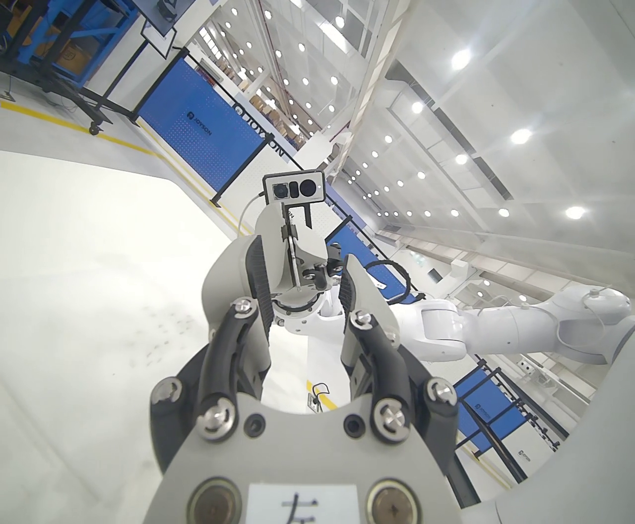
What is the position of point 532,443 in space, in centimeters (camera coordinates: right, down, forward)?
(472.3, 381.4, 447.9)

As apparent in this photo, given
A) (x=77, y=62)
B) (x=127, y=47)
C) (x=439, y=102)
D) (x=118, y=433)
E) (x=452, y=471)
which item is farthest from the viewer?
(x=439, y=102)

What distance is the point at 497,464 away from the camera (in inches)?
190.10

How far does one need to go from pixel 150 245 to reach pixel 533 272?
6733 mm

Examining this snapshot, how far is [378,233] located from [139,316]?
283.00 inches

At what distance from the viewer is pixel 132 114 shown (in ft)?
9.36

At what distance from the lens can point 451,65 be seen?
3067 millimetres

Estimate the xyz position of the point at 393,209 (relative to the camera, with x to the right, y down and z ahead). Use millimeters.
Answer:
(2502, -1575, 6975)

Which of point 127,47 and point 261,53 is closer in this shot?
point 127,47

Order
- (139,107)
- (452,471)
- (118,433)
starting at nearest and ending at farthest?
(118,433), (452,471), (139,107)

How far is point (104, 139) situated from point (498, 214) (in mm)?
6260

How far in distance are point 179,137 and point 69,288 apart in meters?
3.49

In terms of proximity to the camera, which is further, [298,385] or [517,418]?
[517,418]

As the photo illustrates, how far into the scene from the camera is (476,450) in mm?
4654

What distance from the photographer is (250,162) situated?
305.1 cm

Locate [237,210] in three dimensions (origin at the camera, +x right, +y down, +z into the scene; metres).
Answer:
(-0.971, -0.716, 3.201)

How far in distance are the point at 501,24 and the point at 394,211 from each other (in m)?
4.90

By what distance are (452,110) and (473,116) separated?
0.35 meters

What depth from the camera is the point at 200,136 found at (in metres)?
2.97

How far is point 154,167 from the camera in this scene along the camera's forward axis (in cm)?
246.1

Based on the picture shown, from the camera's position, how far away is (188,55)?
9.005 ft

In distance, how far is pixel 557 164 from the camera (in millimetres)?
2981

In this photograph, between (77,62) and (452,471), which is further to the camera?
(77,62)
